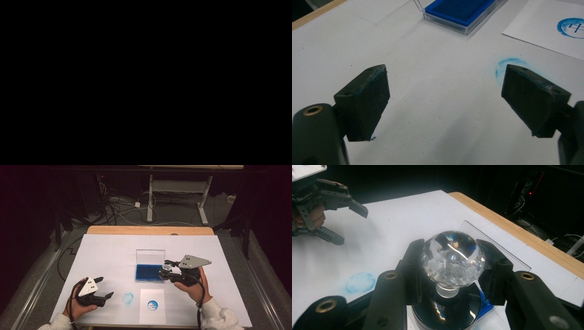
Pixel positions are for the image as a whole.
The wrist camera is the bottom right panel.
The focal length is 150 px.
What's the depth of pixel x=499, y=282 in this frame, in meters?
0.077

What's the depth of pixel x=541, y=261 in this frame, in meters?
0.351

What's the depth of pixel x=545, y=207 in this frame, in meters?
1.656

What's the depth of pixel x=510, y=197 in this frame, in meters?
1.567

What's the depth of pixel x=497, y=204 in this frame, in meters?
1.525

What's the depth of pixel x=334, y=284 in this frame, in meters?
0.259

